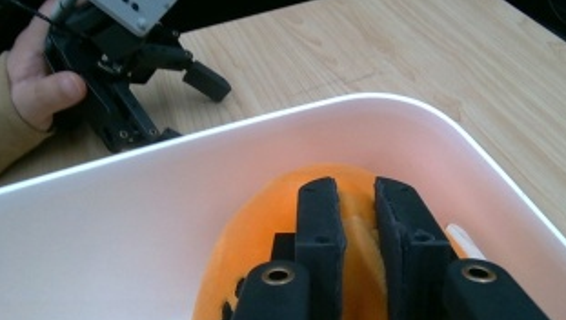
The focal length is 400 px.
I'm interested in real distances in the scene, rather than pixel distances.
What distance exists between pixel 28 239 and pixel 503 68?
41.7 cm

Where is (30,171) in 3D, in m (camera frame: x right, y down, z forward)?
(-0.207, 0.010, 0.345)

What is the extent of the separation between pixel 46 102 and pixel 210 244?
173mm

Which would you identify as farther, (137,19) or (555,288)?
(137,19)

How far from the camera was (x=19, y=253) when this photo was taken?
0.524 feet

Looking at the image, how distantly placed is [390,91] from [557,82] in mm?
168

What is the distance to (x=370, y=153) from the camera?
17.3cm

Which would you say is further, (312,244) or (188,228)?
(188,228)

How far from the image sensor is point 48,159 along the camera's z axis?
13.93 inches

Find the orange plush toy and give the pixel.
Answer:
(248, 228)

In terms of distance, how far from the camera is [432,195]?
0.16 meters

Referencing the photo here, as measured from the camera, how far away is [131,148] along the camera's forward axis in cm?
29.8

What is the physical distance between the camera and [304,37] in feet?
1.48

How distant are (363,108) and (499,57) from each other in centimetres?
32.6

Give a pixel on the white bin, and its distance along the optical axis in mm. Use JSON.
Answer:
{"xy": [71, 237], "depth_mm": 163}

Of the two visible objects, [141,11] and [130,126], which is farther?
[130,126]

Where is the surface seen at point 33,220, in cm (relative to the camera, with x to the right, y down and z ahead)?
(-9.0, 2.2, 15.1)

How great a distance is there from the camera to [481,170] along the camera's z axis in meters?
0.13

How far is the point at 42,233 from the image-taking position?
0.16 m
